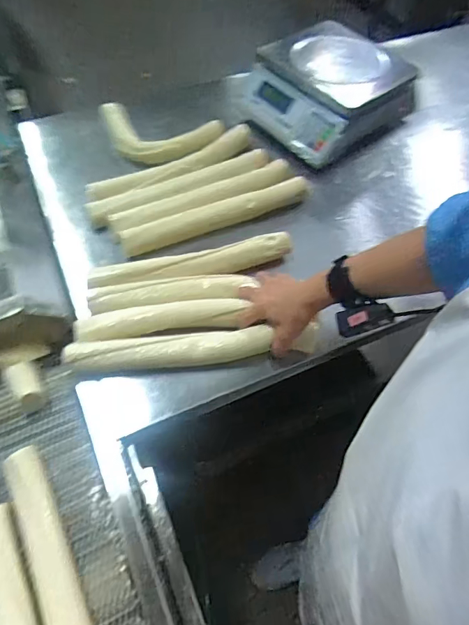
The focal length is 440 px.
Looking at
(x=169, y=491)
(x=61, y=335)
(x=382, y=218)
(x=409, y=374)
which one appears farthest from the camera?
(x=382, y=218)

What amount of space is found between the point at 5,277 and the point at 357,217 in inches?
27.33

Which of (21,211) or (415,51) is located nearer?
(21,211)

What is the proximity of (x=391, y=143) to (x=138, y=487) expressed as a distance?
902 mm

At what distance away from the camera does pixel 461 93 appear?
1.09 m

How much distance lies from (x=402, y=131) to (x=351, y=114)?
0.20 m

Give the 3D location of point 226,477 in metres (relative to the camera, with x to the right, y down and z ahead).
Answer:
(-0.012, 0.256, 0.677)

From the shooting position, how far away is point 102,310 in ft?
3.49

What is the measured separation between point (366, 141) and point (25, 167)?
0.72 meters

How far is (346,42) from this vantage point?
0.98m

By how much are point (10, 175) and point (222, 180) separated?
0.41 m

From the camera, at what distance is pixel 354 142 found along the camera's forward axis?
96.4 cm

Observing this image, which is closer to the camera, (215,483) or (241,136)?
(215,483)

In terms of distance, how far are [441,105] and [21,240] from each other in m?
1.03

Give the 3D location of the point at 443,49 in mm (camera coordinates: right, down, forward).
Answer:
(572, -721, 1195)

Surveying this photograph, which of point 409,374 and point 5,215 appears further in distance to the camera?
point 5,215

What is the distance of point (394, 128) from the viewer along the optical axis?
3.400ft

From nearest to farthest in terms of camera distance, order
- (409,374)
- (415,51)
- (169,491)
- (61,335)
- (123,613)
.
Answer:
(409,374), (123,613), (169,491), (61,335), (415,51)

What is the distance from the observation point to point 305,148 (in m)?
0.94

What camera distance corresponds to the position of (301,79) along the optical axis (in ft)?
2.96

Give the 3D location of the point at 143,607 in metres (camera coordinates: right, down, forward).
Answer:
(-0.116, 0.377, 0.559)

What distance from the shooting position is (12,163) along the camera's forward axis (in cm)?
82.0

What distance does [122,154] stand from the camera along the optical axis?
959 millimetres
